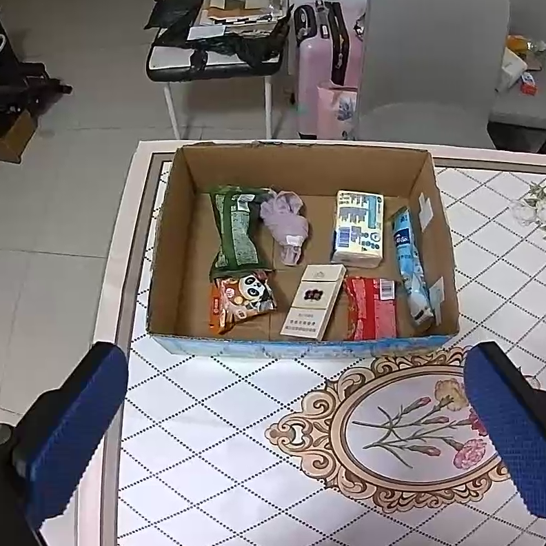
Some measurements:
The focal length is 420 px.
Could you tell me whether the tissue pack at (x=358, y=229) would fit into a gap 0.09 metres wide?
Yes

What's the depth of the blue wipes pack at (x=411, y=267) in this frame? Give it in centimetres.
53.4 centimetres

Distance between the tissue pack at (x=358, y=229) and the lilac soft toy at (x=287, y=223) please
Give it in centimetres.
9.2 centimetres

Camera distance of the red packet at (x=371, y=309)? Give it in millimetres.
498 millimetres

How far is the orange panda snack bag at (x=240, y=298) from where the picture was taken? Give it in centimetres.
48.9 centimetres

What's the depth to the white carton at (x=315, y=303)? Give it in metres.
0.509 metres

